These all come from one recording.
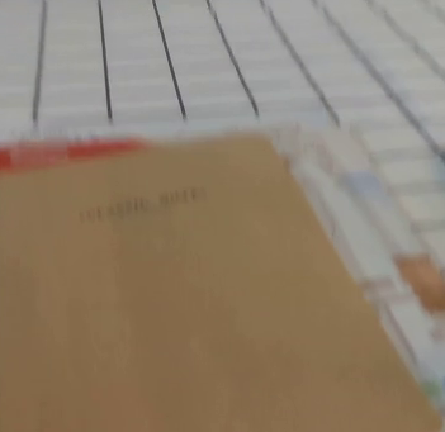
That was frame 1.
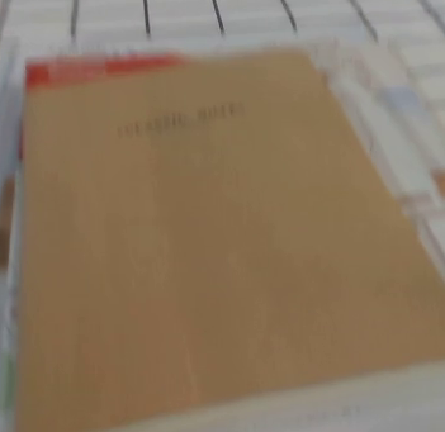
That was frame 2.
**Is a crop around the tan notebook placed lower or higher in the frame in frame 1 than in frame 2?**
lower

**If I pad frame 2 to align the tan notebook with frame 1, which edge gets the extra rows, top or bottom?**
top

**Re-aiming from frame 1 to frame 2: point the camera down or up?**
down

